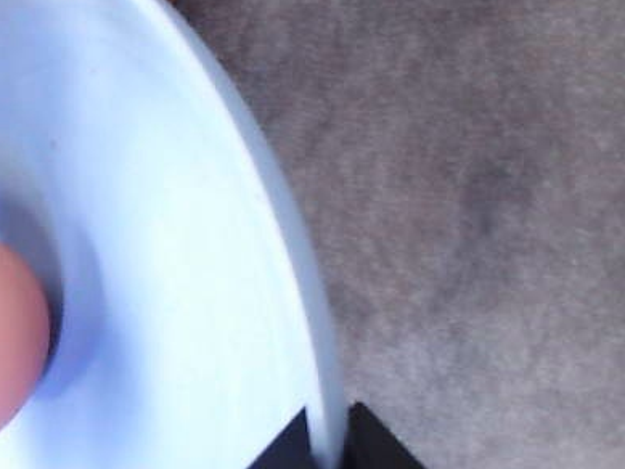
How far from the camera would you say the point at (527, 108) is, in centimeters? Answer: Somewhere near 21.3 centimeters.
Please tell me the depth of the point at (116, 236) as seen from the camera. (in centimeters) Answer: It's about 16.8 centimeters away.
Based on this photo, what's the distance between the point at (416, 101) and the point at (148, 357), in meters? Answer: Just about 0.123 meters.
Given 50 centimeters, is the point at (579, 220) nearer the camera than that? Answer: yep
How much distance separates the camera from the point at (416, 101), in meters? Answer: Close to 0.237 meters.
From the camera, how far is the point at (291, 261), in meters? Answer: About 0.099 meters from the camera.
